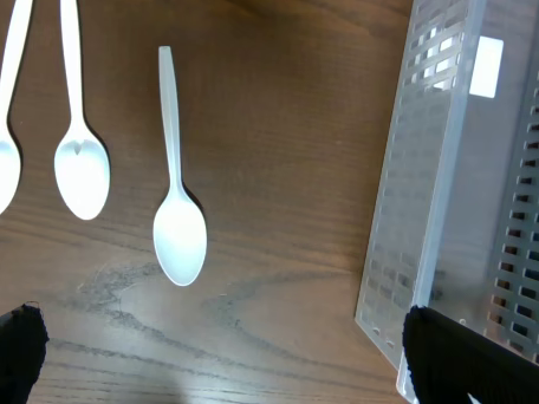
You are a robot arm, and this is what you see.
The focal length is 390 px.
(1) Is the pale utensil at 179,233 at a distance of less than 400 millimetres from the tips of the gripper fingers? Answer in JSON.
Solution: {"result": true}
